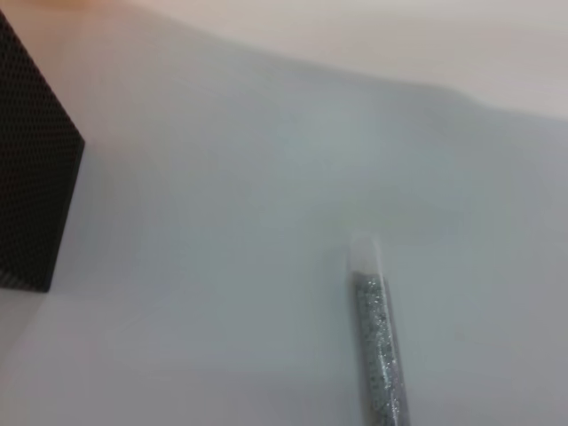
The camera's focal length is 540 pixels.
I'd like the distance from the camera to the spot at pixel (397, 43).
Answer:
27.8 cm
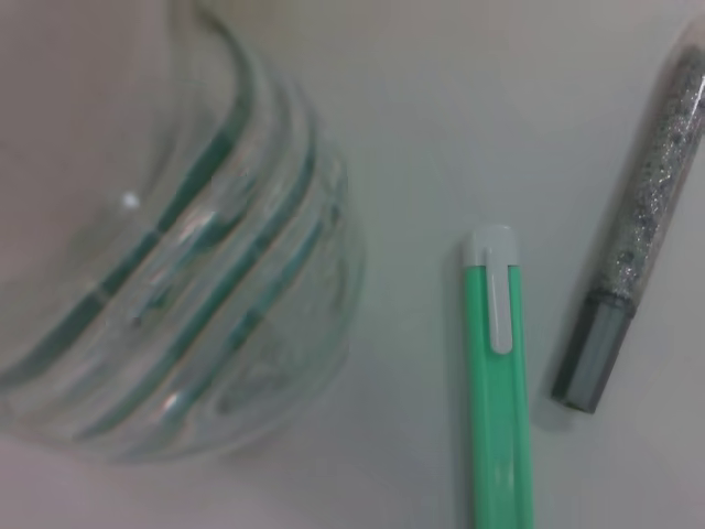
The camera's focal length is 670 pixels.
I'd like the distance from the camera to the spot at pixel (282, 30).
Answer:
21.6 cm
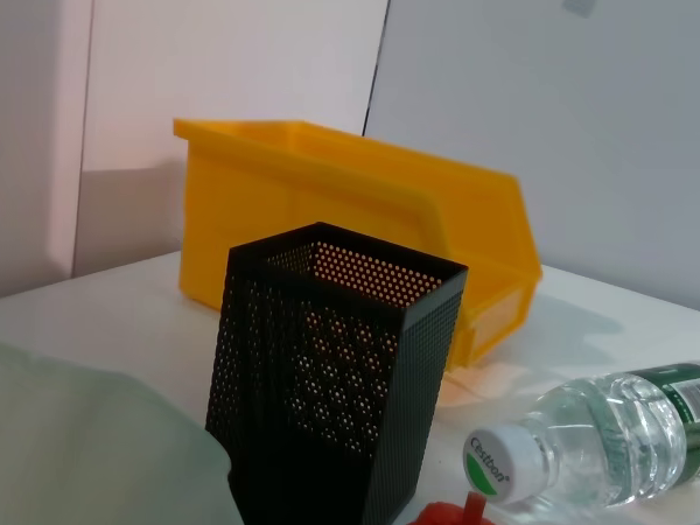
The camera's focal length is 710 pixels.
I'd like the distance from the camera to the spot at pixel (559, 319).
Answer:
59.9 cm
